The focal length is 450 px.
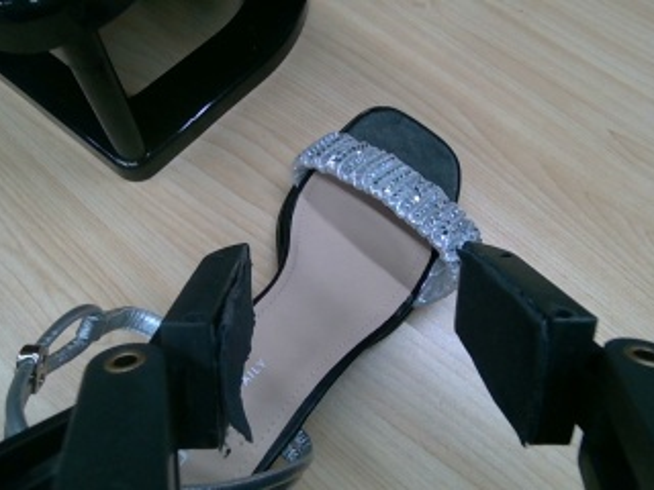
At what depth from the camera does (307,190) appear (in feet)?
0.755

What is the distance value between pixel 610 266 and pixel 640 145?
9.5 centimetres

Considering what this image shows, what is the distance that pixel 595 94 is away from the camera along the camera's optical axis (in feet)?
0.984

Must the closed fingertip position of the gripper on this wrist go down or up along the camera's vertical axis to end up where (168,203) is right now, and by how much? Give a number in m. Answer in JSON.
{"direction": "up", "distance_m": 0.029}

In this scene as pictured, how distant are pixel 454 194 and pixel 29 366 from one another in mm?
198

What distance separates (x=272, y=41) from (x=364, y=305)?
18.0 centimetres

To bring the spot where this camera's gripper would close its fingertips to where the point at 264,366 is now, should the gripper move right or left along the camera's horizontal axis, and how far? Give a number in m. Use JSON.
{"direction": "left", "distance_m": 0.030}

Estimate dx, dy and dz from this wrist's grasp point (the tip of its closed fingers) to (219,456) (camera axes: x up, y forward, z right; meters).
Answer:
(-0.065, 0.037, -0.043)

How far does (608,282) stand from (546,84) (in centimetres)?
14.0

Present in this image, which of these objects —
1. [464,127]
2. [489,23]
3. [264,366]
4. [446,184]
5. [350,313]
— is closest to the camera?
[264,366]

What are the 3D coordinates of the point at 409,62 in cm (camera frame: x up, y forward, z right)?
(12.2, 29.6, 5.5)

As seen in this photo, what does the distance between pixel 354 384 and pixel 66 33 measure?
0.608 ft

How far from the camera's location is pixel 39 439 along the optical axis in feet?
0.207

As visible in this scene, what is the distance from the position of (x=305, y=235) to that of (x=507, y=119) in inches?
6.32

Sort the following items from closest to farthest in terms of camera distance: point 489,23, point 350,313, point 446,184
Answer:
point 350,313 < point 446,184 < point 489,23

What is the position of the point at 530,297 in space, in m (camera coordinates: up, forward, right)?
(-0.009, 0.076, 0.035)

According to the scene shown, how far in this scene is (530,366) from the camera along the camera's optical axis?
74 millimetres

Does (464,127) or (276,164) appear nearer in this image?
(276,164)

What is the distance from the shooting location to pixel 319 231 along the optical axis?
0.222 metres

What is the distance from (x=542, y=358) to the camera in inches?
2.80

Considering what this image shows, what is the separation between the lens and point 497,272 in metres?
0.087

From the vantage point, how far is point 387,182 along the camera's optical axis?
0.673ft

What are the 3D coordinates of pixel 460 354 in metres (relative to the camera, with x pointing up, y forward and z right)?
(-0.054, 0.221, 0.066)

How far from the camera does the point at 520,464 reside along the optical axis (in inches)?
7.98

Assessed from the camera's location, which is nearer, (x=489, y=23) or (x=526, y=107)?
(x=526, y=107)

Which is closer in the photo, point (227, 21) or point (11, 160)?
point (11, 160)

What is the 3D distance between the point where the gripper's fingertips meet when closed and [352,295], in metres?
0.096
